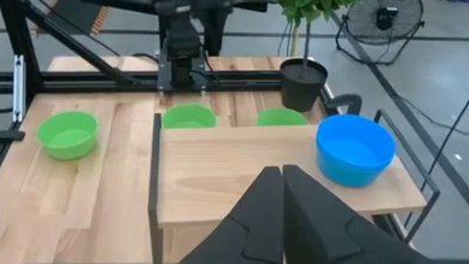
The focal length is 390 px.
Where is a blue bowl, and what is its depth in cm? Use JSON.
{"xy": [355, 147], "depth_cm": 62.6}
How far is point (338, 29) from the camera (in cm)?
314.0
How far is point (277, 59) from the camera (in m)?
1.122
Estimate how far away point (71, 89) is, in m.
0.963
